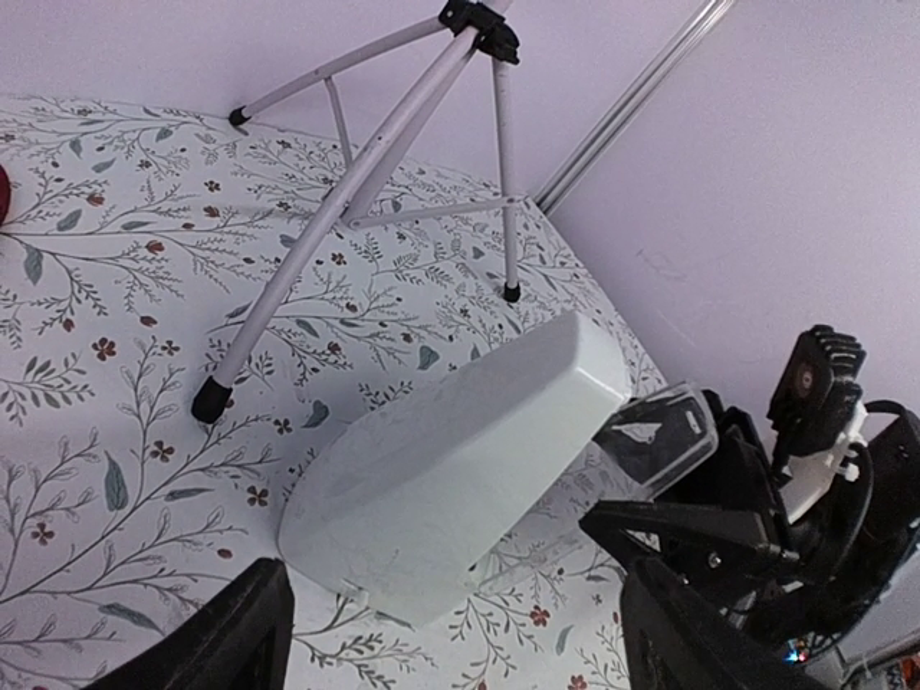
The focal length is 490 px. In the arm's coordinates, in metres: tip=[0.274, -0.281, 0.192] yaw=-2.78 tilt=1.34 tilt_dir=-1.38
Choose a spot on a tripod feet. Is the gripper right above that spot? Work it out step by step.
Tripod feet: at (212, 398)
Going straight down, the gripper lands at: (251, 666)
Gap right in the picture ≈ -0.063 m
Gap up in the picture ≈ 0.136 m
Picture right, in the arm's axes = (cos(yaw), sin(yaw)) = (cos(-2.78), sin(-2.78)) = (-0.935, -0.354)
Picture up, in the arm's axes = (-sin(yaw), cos(yaw)) = (0.354, -0.935)
Move = gap right × picture right + gap up × picture up = -0.063 × (-0.935, -0.354) + 0.136 × (0.354, -0.935) = (0.107, -0.105) m
New position = tip + move = (0.274, -0.281) + (0.107, -0.105) = (0.381, -0.386) m
Distance to move = √(0.107² + (-0.105)²) = 0.150 m
Lined up (within 0.02 m)? 0.150 ≥ 0.02, so no
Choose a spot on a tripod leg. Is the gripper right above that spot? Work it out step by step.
Tripod leg: at (499, 68)
Going straight down, the gripper lands at: (251, 666)
Gap right in the picture ≈ 0.010 m
Gap up in the picture ≈ 0.351 m
Picture right, in the arm's axes = (cos(yaw), sin(yaw)) = (cos(-2.78), sin(-2.78)) = (-0.935, -0.354)
Picture up, in the arm's axes = (-sin(yaw), cos(yaw)) = (0.354, -0.935)
Move = gap right × picture right + gap up × picture up = 0.010 × (-0.935, -0.354) + 0.351 × (0.354, -0.935) = (0.115, -0.332) m
New position = tip + move = (0.274, -0.281) + (0.115, -0.332) = (0.389, -0.613) m
Distance to move = √(0.115² + (-0.332)²) = 0.351 m
Lined up (within 0.02 m)? 0.351 ≥ 0.02, so no
